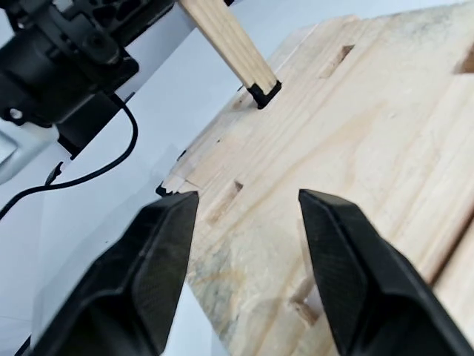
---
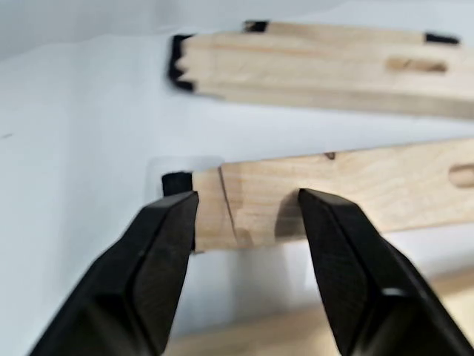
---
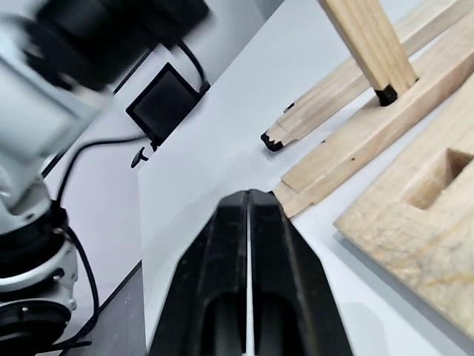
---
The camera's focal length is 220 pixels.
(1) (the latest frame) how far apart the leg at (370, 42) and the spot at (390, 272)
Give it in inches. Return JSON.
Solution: {"estimate_in": 5.4}
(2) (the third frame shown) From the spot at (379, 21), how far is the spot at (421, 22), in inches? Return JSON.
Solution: {"estimate_in": 3.7}
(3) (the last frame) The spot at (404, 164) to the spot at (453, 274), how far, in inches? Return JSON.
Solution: {"estimate_in": 2.5}
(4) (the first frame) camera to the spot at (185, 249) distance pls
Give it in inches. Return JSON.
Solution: {"estimate_in": 3.5}
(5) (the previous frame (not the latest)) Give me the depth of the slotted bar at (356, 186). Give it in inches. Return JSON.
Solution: {"estimate_in": 4.0}
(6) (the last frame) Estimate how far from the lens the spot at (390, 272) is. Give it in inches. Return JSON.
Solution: {"estimate_in": 4.3}
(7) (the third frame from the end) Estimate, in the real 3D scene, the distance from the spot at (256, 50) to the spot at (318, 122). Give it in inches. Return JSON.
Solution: {"estimate_in": 3.4}
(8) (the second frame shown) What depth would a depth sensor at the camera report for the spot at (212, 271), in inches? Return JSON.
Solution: {"estimate_in": 3.9}
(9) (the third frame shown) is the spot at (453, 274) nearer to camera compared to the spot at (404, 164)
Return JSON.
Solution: {"estimate": true}
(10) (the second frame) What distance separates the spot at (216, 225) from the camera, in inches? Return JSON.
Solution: {"estimate_in": 3.9}
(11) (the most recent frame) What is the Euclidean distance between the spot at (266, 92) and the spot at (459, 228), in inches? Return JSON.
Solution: {"estimate_in": 13.2}
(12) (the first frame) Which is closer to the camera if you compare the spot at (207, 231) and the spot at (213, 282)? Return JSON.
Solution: {"estimate": "spot at (213, 282)"}
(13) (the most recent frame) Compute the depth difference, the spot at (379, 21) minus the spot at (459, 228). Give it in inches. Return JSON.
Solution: {"estimate_in": 1.7}
